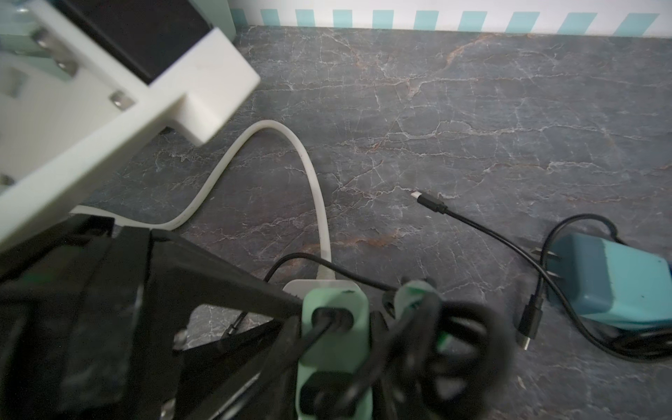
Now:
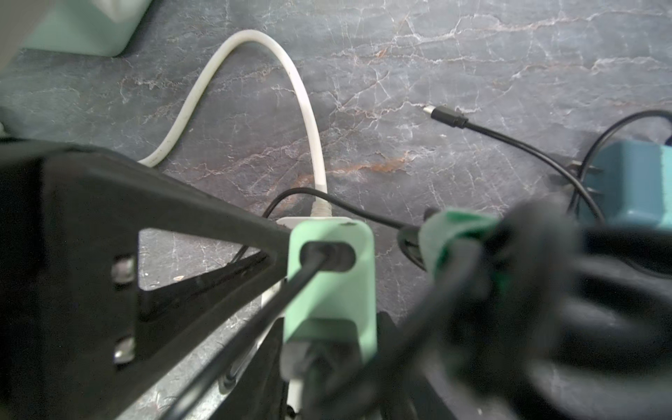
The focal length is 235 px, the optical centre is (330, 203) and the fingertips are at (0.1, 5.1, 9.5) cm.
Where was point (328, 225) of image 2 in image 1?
[333, 293]
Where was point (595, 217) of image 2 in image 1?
[559, 298]
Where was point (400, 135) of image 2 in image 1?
[392, 214]
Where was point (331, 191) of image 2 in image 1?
[333, 260]
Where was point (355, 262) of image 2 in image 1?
[352, 325]
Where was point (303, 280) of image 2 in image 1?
[313, 339]
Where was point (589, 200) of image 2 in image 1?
[551, 283]
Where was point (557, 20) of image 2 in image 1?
[516, 129]
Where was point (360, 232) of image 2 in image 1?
[358, 299]
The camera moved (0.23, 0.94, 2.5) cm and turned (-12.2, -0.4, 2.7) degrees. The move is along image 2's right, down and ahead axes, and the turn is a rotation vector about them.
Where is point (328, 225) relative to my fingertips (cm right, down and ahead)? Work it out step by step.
In image 1: (333, 293)
Lens distortion: small, but non-square pixels can throw off triangulation
Estimated depth ~ 8.2 cm
Right of the camera = (x - centre x) * depth / focal length = (328 - 330) * 8.2 / 235 = -0.1 cm
Down from the camera = (y - centre y) * depth / focal length = (225 - 203) * 8.2 / 235 = 0.8 cm
Offset = (right, down, depth) - fingertips = (-0.1, 0.8, 8.2) - (0.1, 5.1, 9.5) = (-0.2, -4.3, -1.3) cm
Between the fingers? no
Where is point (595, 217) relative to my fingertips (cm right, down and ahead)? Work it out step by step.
In image 1: (559, 298)
Lens distortion: small
With the camera's turn undone = (559, 298) rotated by (12.2, 0.4, -2.7) degrees = (552, 234)
Parallax in x = 552 - 595 = -43 px
Pixels from centre = 552 - 330 = 222 px
Depth = (focal length * move right - pixels from centre * move ahead) / parallax = (235 * 0.23 - 222 * 2.5) / (-43) = (54.05 - 555) / (-43) = -500.95 / (-43) = 11.7 cm
Right of the camera = (x - centre x) * depth / focal length = (595 - 330) * 11.7 / 235 = 13.2 cm
Down from the camera = (y - centre y) * depth / focal length = (217 - 203) * 11.7 / 235 = 0.7 cm
Offset = (right, down, depth) - fingertips = (13.2, 0.7, 11.7) - (0.1, 5.1, 9.5) = (13.1, -4.4, 2.2) cm
Between the fingers? no
